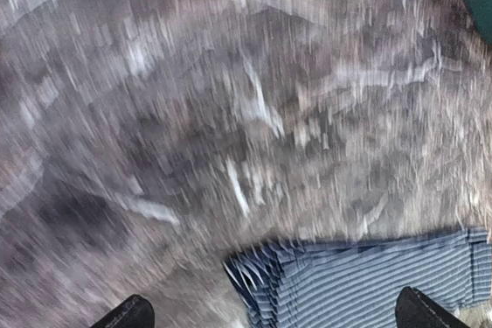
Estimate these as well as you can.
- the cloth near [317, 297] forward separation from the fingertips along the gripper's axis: 8.6 centimeters
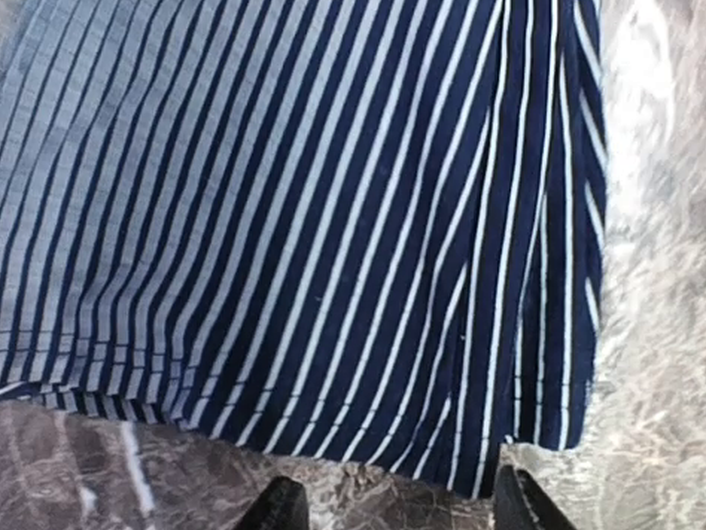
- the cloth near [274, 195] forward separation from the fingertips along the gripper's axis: 5.5 centimeters
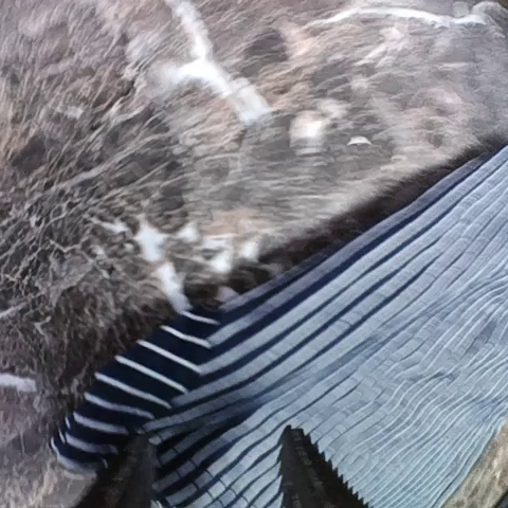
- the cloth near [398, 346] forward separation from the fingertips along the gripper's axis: 3.9 centimeters
